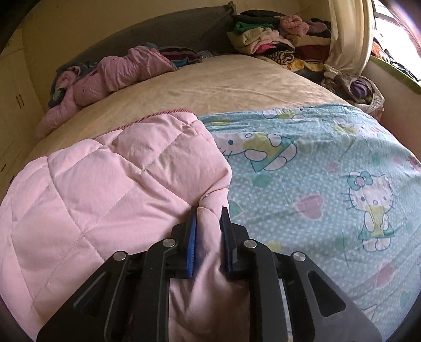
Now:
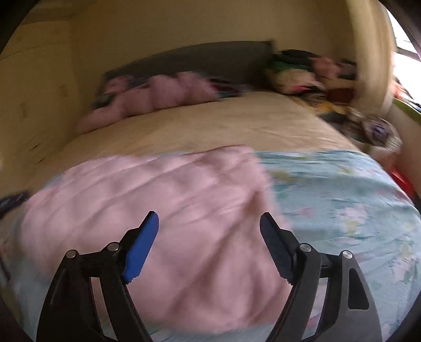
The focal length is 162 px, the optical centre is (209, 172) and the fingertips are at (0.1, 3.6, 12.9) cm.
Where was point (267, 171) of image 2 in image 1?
[235, 139]
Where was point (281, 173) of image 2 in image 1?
[259, 140]
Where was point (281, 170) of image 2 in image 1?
[258, 135]
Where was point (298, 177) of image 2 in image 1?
[288, 144]
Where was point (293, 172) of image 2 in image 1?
[277, 137]
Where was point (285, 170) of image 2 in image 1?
[264, 135]
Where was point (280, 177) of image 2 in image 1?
[259, 146]
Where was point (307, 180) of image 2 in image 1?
[301, 147]
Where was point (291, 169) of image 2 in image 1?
[272, 133]
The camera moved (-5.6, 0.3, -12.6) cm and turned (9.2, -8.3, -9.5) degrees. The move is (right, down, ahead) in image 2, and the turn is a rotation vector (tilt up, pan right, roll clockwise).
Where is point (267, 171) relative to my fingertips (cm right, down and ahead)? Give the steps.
Same point in image 1: (235, 139)
Lens distortion: small
With the camera's turn undone = (235, 139) rotated by (-9.2, 8.3, 9.5) degrees = (262, 171)
Disparity in x = 262 - 267 = -5 px, too small to triangulate
Depth ~ 33.3 cm
Right of the camera ~ 12.4 cm
Down from the camera ~ -0.3 cm
From the fingertips = (right, down, depth) - fingertips = (12.4, -0.3, 33.3) - (0.1, 3.6, 12.9) = (12.3, -3.9, 20.4) cm
Would the fingertips close on that exact spot? no
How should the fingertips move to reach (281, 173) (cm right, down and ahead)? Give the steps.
Same point in image 1: (259, 140)
Lens distortion: small
With the camera's turn undone = (259, 140) rotated by (-9.2, 8.3, 9.5) degrees = (288, 176)
Disparity in x = 288 - 281 = 7 px, too small to triangulate
Depth ~ 32.3 cm
Right of the camera ~ 15.4 cm
Down from the camera ~ 0.1 cm
From the fingertips = (right, down, depth) - fingertips = (15.4, 0.1, 32.3) - (0.1, 3.6, 12.9) = (15.3, -3.5, 19.4) cm
Would the fingertips close on that exact spot? no
